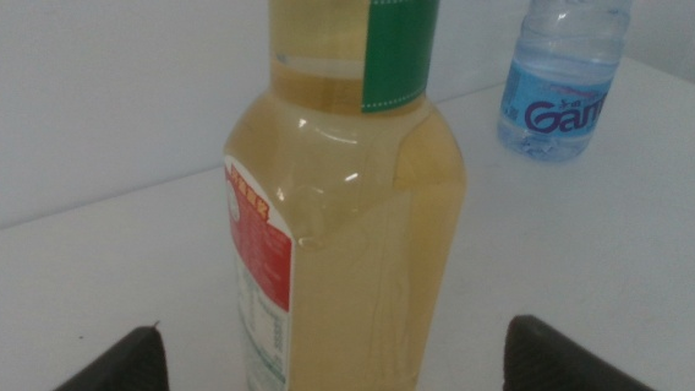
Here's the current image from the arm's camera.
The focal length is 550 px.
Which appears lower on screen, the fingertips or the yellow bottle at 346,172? the fingertips
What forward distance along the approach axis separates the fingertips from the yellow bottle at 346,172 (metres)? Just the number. 0.086
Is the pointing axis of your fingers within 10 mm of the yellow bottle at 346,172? no
